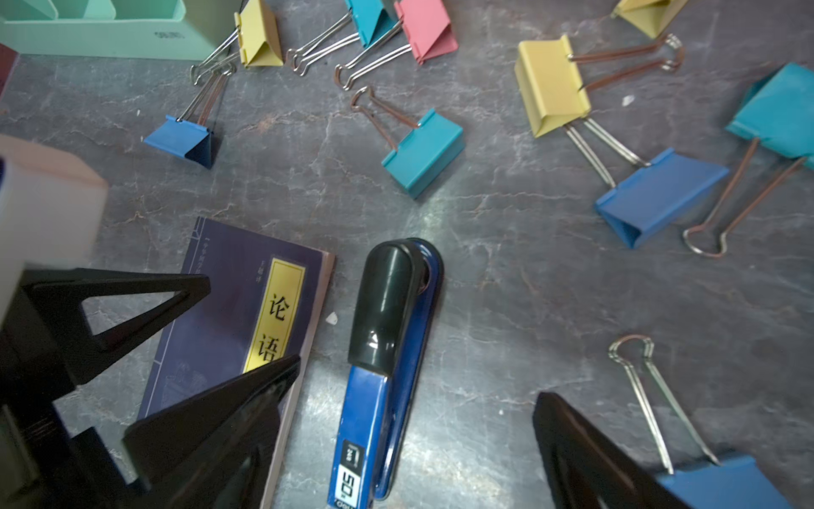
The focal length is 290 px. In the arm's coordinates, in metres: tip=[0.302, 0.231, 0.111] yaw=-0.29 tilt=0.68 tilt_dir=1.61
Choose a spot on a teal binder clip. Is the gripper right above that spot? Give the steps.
Teal binder clip: pixel (427, 149)
Spot straight below the gripper: (441, 360)
Offset right in the picture ≈ -0.004 m
Offset up in the picture ≈ 0.130 m
Picture right, in the arm's axes = (cos(yaw), sin(yaw)) = (cos(-0.29), sin(-0.29)) = (0.958, -0.286)
Picture up, in the arm's axes = (-sin(yaw), cos(yaw)) = (0.286, 0.958)
Move = offset right × picture right + offset up × picture up = -0.004 × (0.958, -0.286) + 0.130 × (0.286, 0.958) = (0.033, 0.126) m
Target = tip + move = (0.302, 0.231) + (0.033, 0.126) = (0.335, 0.357) m
Distance to move = √(0.033² + 0.126²) = 0.130 m
Lined up (within 0.02 m)? 0.130 ≥ 0.02, so no
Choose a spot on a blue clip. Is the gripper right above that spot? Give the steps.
Blue clip: pixel (642, 204)
Spot straight below the gripper: (441, 360)
Offset right in the picture ≈ 0.118 m
Offset up in the picture ≈ 0.087 m
Picture right, in the arm's axes = (cos(yaw), sin(yaw)) = (cos(-0.29), sin(-0.29)) = (0.958, -0.286)
Picture up, in the arm's axes = (-sin(yaw), cos(yaw)) = (0.286, 0.958)
Move = offset right × picture right + offset up × picture up = 0.118 × (0.958, -0.286) + 0.087 × (0.286, 0.958) = (0.138, 0.050) m
Target = tip + move = (0.302, 0.231) + (0.138, 0.050) = (0.440, 0.281) m
Distance to move = √(0.138² + 0.050²) = 0.147 m
Lined up (within 0.02 m)? 0.147 ≥ 0.02, so no
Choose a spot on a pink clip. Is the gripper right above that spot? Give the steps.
Pink clip: pixel (422, 18)
Spot straight below the gripper: (441, 360)
Offset right in the picture ≈ -0.007 m
Offset up in the picture ≈ 0.227 m
Picture right, in the arm's axes = (cos(yaw), sin(yaw)) = (cos(-0.29), sin(-0.29)) = (0.958, -0.286)
Picture up, in the arm's axes = (-sin(yaw), cos(yaw)) = (0.286, 0.958)
Move = offset right × picture right + offset up × picture up = -0.007 × (0.958, -0.286) + 0.227 × (0.286, 0.958) = (0.058, 0.219) m
Target = tip + move = (0.302, 0.231) + (0.058, 0.219) = (0.360, 0.450) m
Distance to move = √(0.058² + 0.219²) = 0.227 m
Lined up (within 0.02 m)? 0.227 ≥ 0.02, so no
